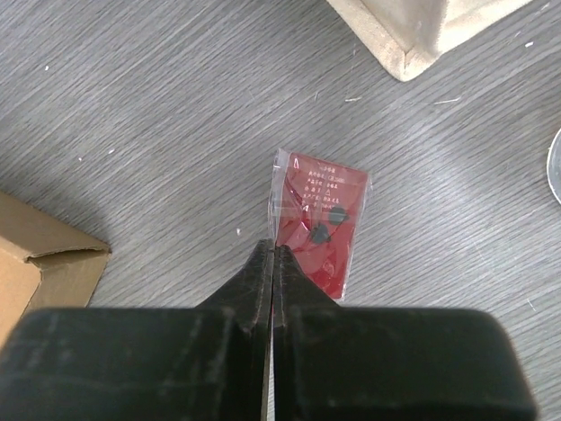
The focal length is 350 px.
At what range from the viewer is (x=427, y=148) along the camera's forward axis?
0.182 meters

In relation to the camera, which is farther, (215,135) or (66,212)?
(66,212)

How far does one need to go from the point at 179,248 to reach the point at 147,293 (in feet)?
0.119

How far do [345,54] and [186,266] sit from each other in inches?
5.85

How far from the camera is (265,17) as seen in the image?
188 mm

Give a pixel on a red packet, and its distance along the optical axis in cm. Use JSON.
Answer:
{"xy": [322, 219], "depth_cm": 18.0}

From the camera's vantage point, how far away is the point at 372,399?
0.030 m

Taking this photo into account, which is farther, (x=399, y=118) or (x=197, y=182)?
(x=197, y=182)

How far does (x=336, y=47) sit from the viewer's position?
0.183 metres

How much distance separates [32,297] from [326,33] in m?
0.192

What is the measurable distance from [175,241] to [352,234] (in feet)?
0.339

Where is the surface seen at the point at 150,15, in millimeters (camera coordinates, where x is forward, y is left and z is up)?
(197, 74, 110)

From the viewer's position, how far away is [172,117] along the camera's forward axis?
0.661 ft

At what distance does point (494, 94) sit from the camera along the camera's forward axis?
17.4cm

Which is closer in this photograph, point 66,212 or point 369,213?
point 369,213

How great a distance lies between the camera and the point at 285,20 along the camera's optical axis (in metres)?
0.186

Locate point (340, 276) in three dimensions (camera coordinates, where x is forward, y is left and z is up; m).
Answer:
(0.188, -0.032, -0.035)

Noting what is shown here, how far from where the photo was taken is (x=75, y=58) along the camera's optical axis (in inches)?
8.16
